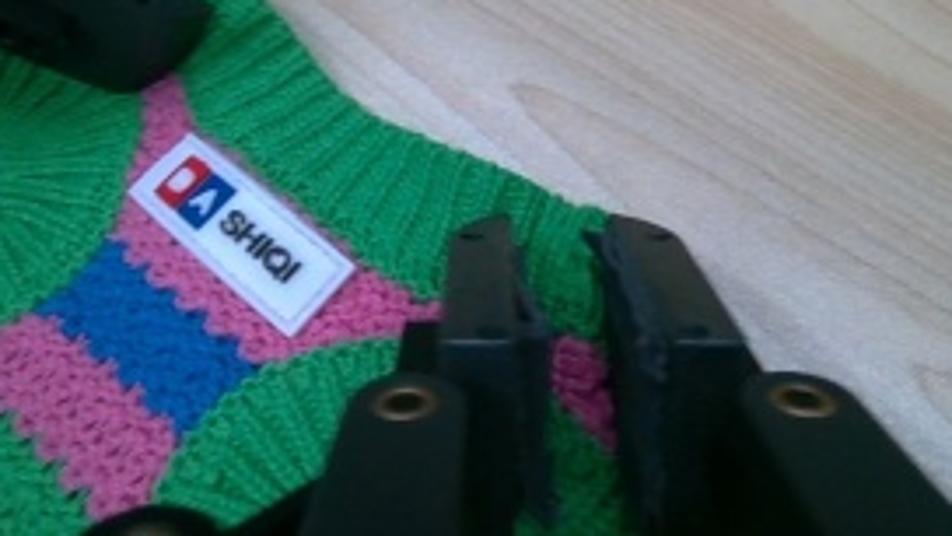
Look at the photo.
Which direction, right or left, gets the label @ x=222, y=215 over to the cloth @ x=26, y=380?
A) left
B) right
A
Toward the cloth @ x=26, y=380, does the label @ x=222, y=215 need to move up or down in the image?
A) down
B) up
A
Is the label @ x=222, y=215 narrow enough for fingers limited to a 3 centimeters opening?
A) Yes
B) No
A
